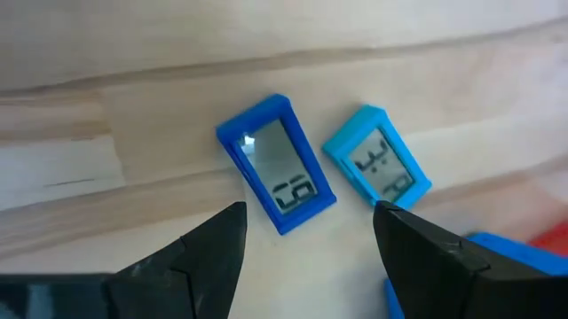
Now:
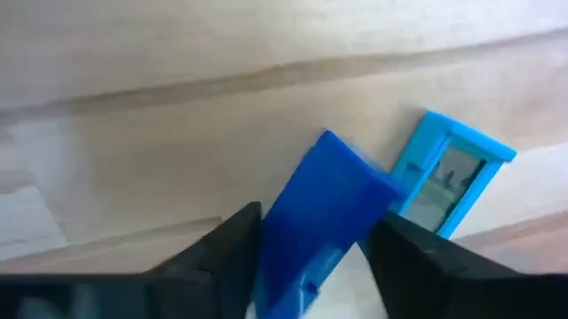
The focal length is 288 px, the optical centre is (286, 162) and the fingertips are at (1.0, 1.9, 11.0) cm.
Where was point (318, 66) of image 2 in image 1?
[309, 54]
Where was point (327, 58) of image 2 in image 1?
[314, 49]
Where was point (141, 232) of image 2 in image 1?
[182, 177]
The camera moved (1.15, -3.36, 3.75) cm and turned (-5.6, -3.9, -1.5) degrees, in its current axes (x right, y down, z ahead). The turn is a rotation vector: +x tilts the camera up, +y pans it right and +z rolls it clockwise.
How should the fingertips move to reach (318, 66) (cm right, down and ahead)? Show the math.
In image 1: (309, 54)
Lens distortion: small
Without the rotation = (309, 54) rotated by (5.6, 3.9, 1.5) degrees = (334, 20)
Shift in y = 20 − 66 = -46 px
Pixels from centre = 20 − 162 = -142 px
Depth = (focal length × move down − pixels from centre × move ahead) / shift = (288 × (-3.36) − (-142) × 3.75) / (-46) = (-967.68 − (-532.5)) / (-46) = -435.18 / (-46) = 9.5 cm
Right of the camera = (x − centre x) × depth / focal length = (318 − 286) × 9.5 / 288 = 1.1 cm
Down from the camera = (y − centre y) × depth / focal length = (66 − 162) × 9.5 / 288 = -3.2 cm
Offset = (right, down, depth) − fingertips = (1.1, -3.2, 9.5) − (1.0, 1.9, 11.0) = (0.1, -5.1, -1.5) cm
If I closed now, would that point be between the fingertips? no
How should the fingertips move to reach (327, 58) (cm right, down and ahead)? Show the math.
In image 1: (314, 49)
Lens distortion: small
Without the rotation = (314, 49) rotated by (5.6, 3.9, 1.5) degrees = (339, 15)
Shift in y = 15 − 58 = -43 px
Pixels from centre = 15 − 162 = -147 px
Depth = (focal length × move down − pixels from centre × move ahead) / shift = (288 × (-3.36) − (-147) × 3.75) / (-43) = (-967.68 − (-551.25)) / (-43) = -416.43 / (-43) = 9.7 cm
Right of the camera = (x − centre x) × depth / focal length = (327 − 286) × 9.7 / 288 = 1.4 cm
Down from the camera = (y − centre y) × depth / focal length = (58 − 162) × 9.7 / 288 = -3.5 cm
Offset = (right, down, depth) − fingertips = (1.4, -3.5, 9.7) − (1.0, 1.9, 11.0) = (0.4, -5.4, -1.3) cm
If I closed now, would that point be between the fingertips? no
